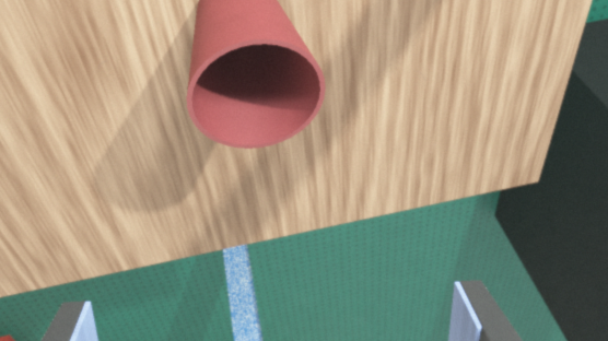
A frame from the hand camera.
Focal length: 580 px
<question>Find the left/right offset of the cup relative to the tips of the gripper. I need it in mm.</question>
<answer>10 left</answer>
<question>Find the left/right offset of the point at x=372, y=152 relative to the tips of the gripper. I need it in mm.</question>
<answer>97 right</answer>
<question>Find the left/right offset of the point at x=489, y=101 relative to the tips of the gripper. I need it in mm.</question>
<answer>196 right</answer>
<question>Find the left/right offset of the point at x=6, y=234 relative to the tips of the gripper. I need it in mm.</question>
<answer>225 left</answer>
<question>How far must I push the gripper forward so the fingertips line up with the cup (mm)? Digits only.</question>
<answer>253</answer>
